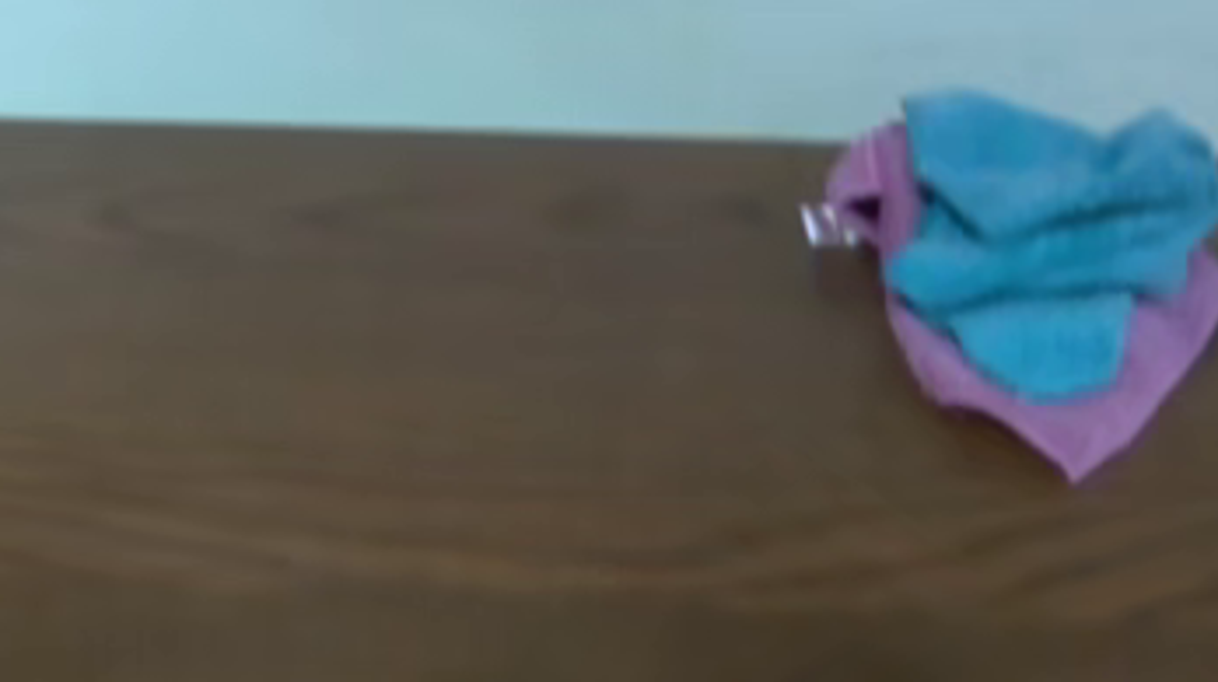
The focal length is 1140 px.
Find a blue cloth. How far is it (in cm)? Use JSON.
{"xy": [1069, 218], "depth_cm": 51.1}
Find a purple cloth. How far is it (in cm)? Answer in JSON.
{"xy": [1079, 431], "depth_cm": 45.9}
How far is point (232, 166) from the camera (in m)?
0.647
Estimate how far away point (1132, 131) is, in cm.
53.8
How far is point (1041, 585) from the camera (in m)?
0.406
